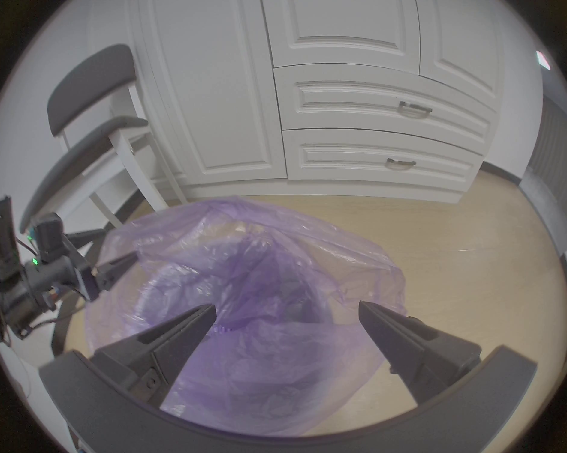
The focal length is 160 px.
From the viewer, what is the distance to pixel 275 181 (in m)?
0.588

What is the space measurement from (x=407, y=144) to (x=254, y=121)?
0.482m

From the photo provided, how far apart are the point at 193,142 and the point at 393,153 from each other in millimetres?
697

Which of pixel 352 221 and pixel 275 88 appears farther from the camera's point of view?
pixel 352 221

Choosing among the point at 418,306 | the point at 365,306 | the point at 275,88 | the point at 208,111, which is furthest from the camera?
the point at 208,111

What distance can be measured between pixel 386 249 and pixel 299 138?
0.426 meters

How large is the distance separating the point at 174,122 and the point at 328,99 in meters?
0.524

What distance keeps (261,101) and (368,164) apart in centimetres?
39.1

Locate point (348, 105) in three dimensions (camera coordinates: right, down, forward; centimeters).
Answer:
(17.6, -33.2, 34.1)

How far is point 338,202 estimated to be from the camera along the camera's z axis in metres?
0.570

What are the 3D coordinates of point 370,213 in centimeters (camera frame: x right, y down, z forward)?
(31.4, -4.9, 51.3)

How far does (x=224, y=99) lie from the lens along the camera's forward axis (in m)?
0.369

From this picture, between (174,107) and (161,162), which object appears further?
(161,162)

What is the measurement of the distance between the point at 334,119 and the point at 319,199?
294 millimetres

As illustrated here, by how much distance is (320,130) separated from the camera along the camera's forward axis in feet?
1.354

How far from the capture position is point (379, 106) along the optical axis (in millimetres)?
320

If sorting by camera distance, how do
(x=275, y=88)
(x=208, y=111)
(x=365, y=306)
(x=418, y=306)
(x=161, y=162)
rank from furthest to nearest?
(x=161, y=162), (x=208, y=111), (x=275, y=88), (x=418, y=306), (x=365, y=306)

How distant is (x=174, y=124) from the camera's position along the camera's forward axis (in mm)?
430

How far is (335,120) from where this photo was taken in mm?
381

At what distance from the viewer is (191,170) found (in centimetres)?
58.2

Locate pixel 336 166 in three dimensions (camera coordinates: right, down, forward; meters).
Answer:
(0.179, -0.204, 0.494)

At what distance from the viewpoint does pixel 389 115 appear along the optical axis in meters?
0.330
